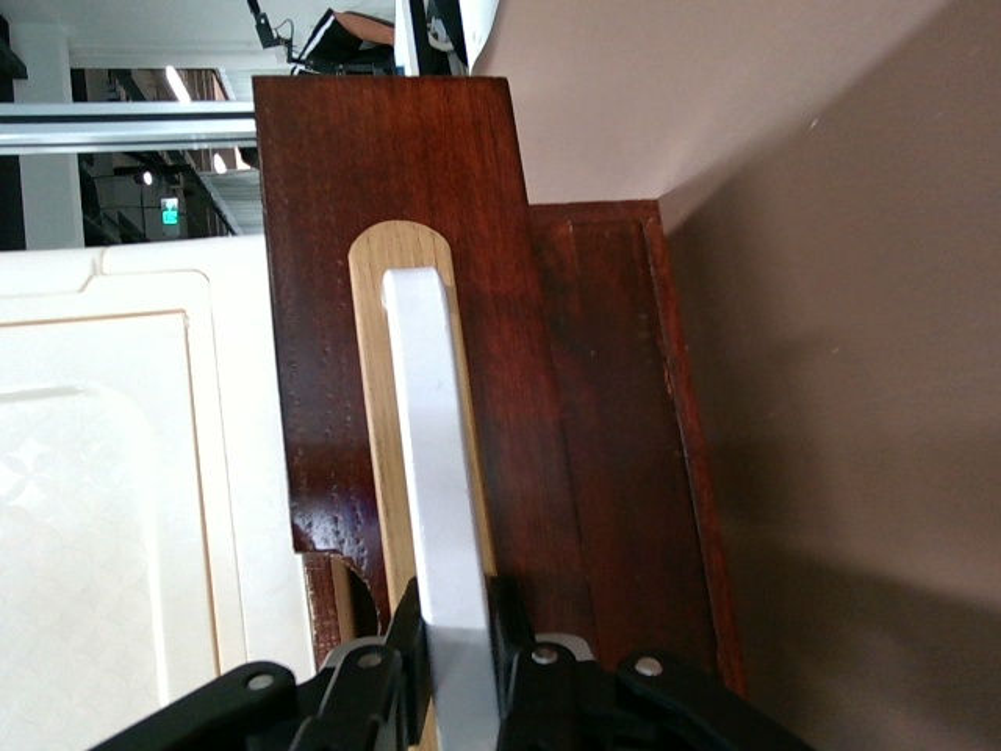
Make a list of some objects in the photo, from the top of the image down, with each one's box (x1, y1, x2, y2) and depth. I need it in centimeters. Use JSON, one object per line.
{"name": "dark brown wooden cabinet", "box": [255, 77, 743, 690], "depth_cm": 30.1}
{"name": "white cabinet door", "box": [0, 238, 311, 749], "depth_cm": 26.6}

